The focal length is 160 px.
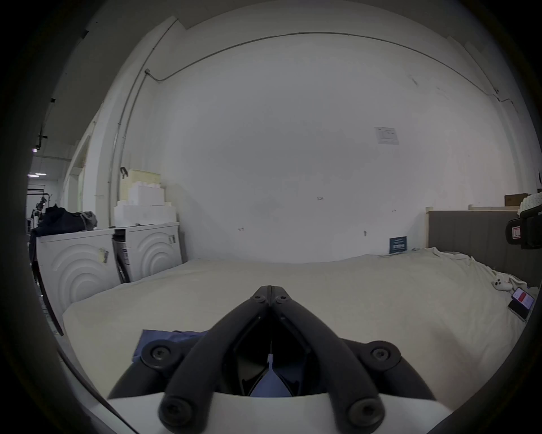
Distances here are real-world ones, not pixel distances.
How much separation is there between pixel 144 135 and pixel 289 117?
77.51 inches

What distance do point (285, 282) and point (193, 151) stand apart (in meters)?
1.437

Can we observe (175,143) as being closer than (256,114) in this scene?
No

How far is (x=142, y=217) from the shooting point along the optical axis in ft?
3.130

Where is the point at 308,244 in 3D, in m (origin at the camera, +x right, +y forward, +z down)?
(0.281, 1.184, 0.204)

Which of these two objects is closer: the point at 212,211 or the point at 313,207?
the point at 313,207

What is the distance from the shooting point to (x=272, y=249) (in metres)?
1.244

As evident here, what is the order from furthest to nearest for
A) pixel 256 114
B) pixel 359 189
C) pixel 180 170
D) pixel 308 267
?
pixel 180 170
pixel 256 114
pixel 359 189
pixel 308 267

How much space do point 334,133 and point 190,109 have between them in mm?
1538

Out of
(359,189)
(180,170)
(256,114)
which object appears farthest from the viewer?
(180,170)

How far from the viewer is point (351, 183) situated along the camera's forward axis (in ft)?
3.627

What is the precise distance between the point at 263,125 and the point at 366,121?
0.900m

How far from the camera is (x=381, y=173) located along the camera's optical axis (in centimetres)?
104.7

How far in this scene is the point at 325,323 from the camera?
42.3 centimetres

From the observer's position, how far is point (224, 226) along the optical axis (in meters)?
1.332

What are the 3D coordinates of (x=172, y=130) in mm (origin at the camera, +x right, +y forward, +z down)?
(-1155, 1450, -1008)

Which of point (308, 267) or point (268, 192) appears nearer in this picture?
point (308, 267)

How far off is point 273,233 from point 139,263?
104.2 cm

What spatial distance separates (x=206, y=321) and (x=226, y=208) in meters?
0.987

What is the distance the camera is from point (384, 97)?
38.56 inches

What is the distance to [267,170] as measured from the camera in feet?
4.054

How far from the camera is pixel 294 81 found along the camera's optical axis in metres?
1.146

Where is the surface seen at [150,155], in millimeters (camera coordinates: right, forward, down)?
(-1515, 1530, -777)
